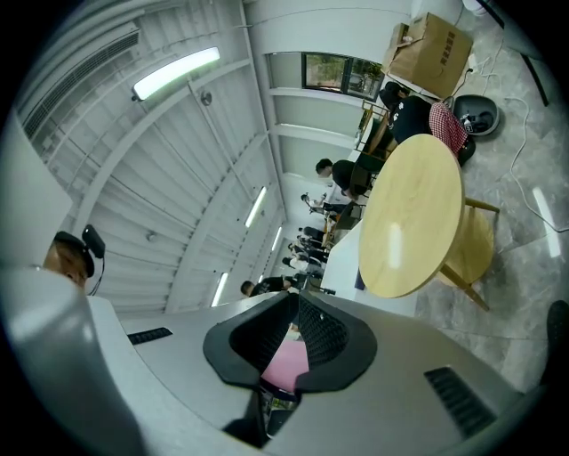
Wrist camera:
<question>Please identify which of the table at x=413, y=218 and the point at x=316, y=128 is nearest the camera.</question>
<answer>table at x=413, y=218</answer>
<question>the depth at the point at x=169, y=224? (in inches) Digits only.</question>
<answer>58.7</answer>
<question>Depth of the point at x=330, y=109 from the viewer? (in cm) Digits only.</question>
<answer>213.8</answer>
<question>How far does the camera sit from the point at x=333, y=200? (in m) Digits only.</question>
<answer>3.810</answer>
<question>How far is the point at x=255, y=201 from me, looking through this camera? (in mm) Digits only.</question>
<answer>3128</answer>
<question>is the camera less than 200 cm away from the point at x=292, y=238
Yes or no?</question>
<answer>No.</answer>
